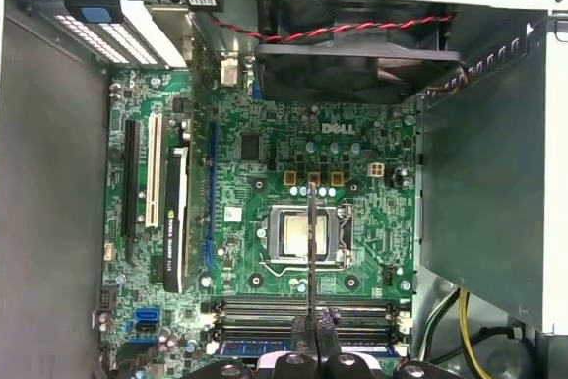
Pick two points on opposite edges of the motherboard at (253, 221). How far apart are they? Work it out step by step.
Physical span ~ 24.2 cm
Edges: (106, 212), (412, 232)
Apparent span = sqrt((412 - 106)**2 + (232 - 212)**2) = 307 px
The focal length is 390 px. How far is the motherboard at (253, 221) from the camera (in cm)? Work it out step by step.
Distance = focal length * physical span / apparent span = 390 * 24.2 / 307 = 30.7 cm
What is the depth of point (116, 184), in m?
0.30
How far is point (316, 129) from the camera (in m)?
0.31
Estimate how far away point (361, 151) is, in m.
0.31
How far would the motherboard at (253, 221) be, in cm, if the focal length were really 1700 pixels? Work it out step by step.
Distance = focal length * physical span / apparent span = 1700 * 24.2 / 307 = 134.0 cm
